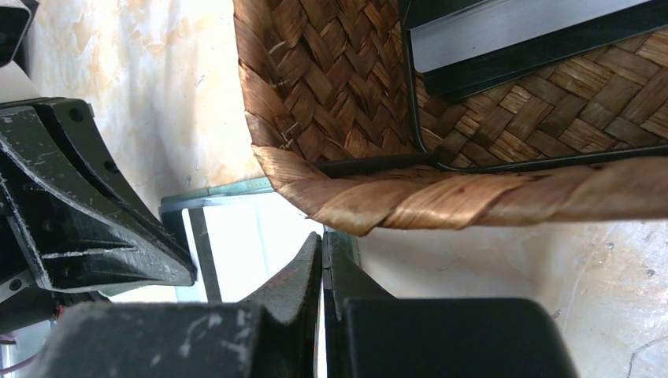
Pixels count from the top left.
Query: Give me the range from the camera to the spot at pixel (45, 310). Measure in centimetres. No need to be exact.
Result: 38 cm.
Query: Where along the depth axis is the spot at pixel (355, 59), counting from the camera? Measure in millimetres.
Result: 92 mm.
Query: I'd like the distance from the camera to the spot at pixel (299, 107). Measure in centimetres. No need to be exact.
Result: 7 cm.
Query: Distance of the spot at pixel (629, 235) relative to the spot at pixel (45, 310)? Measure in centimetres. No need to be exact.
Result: 52 cm.
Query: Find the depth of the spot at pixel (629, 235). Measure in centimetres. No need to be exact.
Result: 9 cm.
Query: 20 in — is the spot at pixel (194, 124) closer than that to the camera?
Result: Yes.
